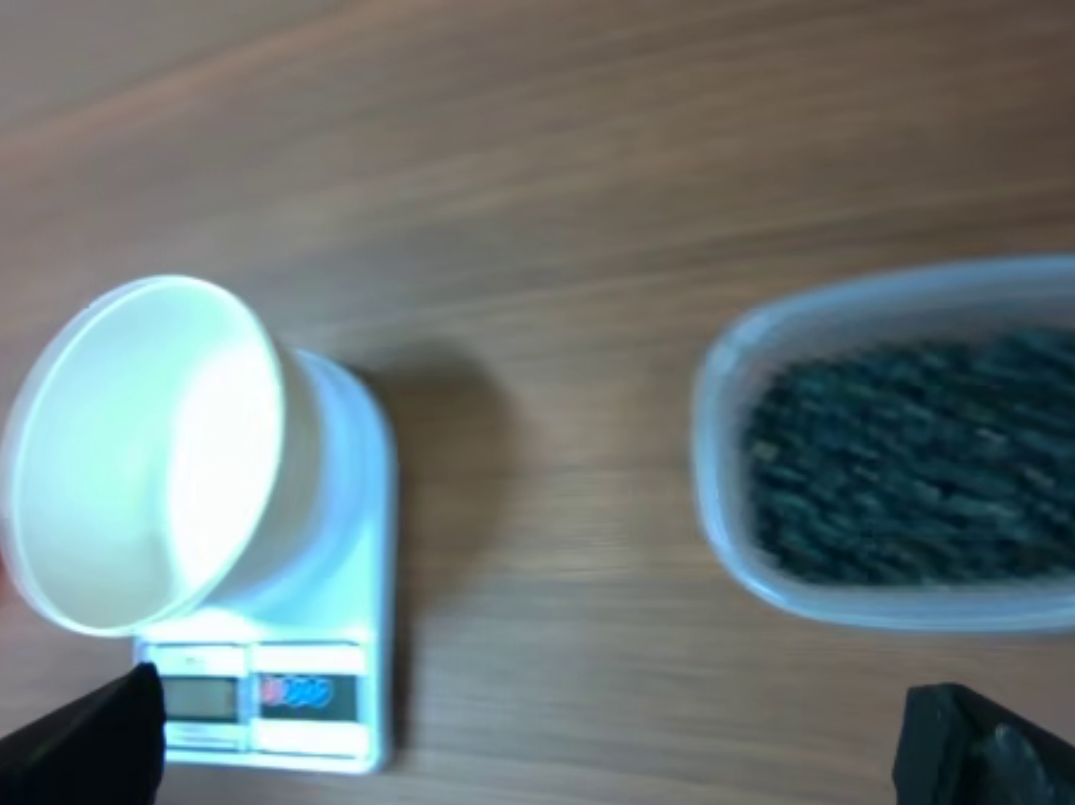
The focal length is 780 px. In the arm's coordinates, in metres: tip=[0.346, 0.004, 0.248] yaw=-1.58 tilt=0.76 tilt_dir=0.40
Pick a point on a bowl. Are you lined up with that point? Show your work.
Bowl: at (962, 300)
Going straight down, the gripper lands at: (764, 664)
Error right in the image ~ 0.082 m
Error up in the image ~ 0.126 m
Image right, in the arm's axes = (cos(yaw), sin(yaw)) = (cos(-1.58), sin(-1.58)) = (-0.009, -1.000)
Image up, in the arm's axes = (-sin(yaw), cos(yaw)) = (1.000, -0.009)
Move = error right * image right + error up * image up = 0.082 * (-0.009, -1.000) + 0.126 * (1.000, -0.009) = (0.125, -0.083) m
New position = tip + move = (0.346, 0.004) + (0.125, -0.083) = (0.471, -0.079) m
Length of the move = sqrt(0.125**2 + (-0.083)**2) = 0.150 m
Lined up (within 0.02 m)? 0.150 >= 0.02, so no
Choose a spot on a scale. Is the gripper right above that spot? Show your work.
Scale: at (271, 661)
Going straight down, the gripper lands at: (764, 664)
Error right in the image ~ -0.242 m
Error up in the image ~ -0.003 m
Image right, in the arm's axes = (cos(yaw), sin(yaw)) = (cos(-1.58), sin(-1.58)) = (-0.009, -1.000)
Image up, in the arm's axes = (-sin(yaw), cos(yaw)) = (1.000, -0.009)
Move = error right * image right + error up * image up = -0.242 * (-0.009, -1.000) + (-0.003) * (1.000, -0.009) = (-0.001, 0.242) m
New position = tip + move = (0.346, 0.004) + (-0.001, 0.242) = (0.345, 0.246) m
Length of the move = sqrt((-0.001)**2 + 0.242**2) = 0.242 m
Lined up (within 0.02 m)? 0.242 >= 0.02, so no
